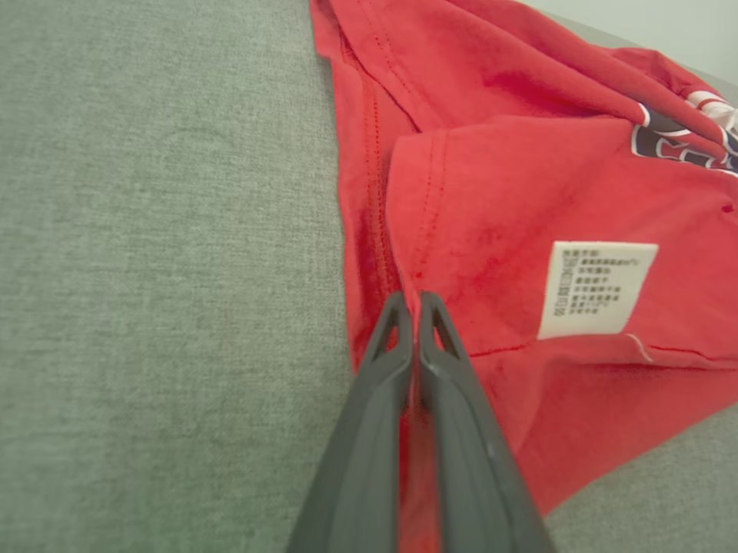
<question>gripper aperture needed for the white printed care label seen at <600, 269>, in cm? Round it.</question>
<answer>3 cm</answer>
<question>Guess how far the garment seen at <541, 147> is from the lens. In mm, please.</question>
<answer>153 mm</answer>
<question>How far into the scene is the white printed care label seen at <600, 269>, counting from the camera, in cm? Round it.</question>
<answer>10 cm</answer>
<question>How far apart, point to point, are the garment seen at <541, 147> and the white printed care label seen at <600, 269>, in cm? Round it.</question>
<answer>7 cm</answer>
